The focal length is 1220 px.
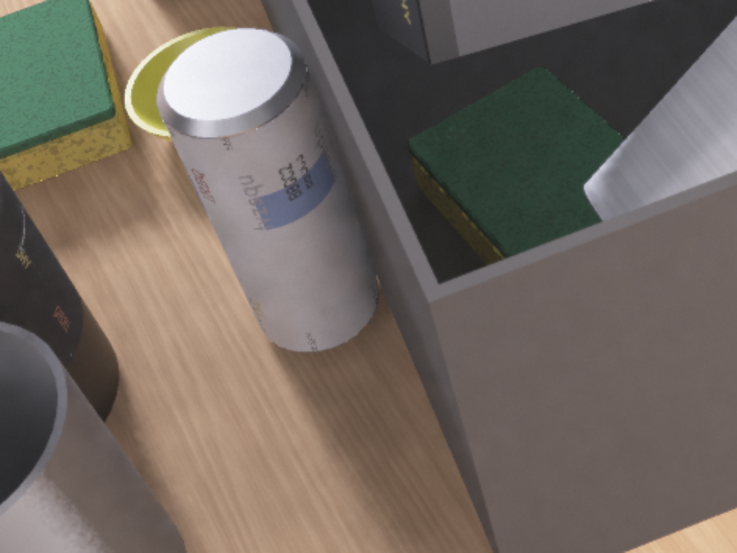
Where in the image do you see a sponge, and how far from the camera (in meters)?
(44, 89), 0.602 meters

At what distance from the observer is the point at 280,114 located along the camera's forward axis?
405 millimetres

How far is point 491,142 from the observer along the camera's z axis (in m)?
0.511

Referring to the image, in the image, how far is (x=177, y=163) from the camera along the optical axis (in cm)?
59.2

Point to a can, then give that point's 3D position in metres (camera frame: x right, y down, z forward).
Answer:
[272, 186], at (-0.033, -0.031, 0.423)

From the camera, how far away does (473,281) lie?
0.293 m

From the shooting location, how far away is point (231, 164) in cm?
41.3

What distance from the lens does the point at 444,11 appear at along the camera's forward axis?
0.386 meters

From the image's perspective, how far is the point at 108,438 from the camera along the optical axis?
0.401 metres

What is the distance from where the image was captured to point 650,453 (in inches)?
14.87
